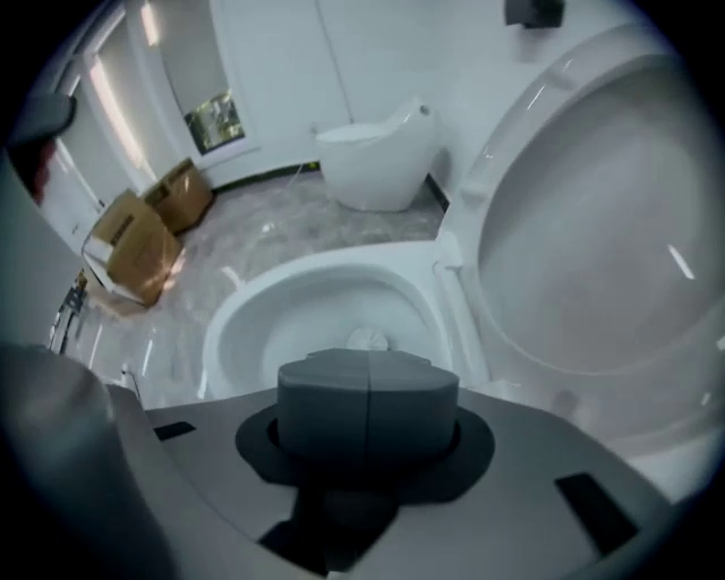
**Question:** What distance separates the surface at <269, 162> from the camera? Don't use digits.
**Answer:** one hundred twenty-five centimetres

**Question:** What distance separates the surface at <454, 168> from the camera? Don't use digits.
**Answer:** seventy-five centimetres

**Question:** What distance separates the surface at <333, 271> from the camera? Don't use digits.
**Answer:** thirty centimetres

